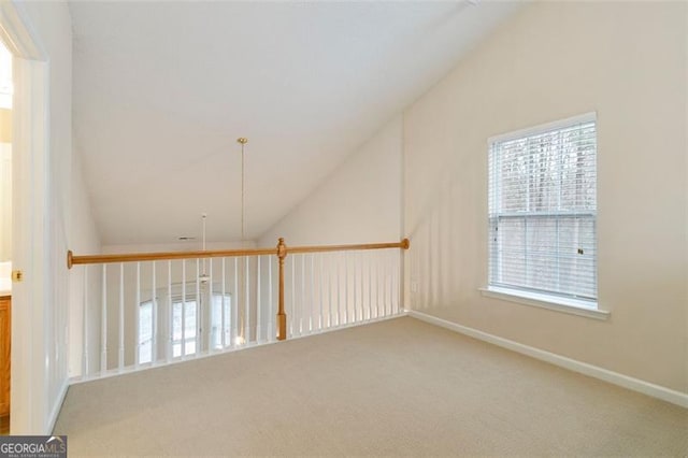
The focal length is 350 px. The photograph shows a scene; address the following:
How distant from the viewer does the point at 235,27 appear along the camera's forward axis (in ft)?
8.86

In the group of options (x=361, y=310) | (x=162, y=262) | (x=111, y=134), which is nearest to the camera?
(x=111, y=134)

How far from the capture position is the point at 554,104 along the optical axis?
282cm

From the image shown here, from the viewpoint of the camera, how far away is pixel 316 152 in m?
4.75

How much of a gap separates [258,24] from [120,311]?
2.51 m

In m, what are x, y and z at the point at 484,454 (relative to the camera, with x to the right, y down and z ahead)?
(0.69, 1.11, 1.73)

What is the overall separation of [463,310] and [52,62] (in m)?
3.67

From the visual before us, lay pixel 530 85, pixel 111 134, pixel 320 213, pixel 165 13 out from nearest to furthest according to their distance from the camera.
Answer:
pixel 165 13 < pixel 530 85 < pixel 111 134 < pixel 320 213

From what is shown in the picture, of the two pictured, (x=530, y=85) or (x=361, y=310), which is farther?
(x=361, y=310)

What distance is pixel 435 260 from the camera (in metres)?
3.88

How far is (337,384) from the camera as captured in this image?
8.13 ft

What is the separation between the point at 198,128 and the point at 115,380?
8.14ft

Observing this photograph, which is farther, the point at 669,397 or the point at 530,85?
the point at 530,85

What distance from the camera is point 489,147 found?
332cm

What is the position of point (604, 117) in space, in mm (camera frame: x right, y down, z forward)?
(1865, -796, 2520)

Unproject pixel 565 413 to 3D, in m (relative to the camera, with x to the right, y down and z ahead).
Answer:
(1.31, 1.09, 2.09)

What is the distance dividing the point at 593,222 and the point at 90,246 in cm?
583

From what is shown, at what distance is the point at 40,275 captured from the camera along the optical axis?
1.70 m

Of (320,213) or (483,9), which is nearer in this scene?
(483,9)

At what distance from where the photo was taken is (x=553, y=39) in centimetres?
283

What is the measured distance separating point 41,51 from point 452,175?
3265 millimetres

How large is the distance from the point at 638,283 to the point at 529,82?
178cm

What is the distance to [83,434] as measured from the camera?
186 centimetres
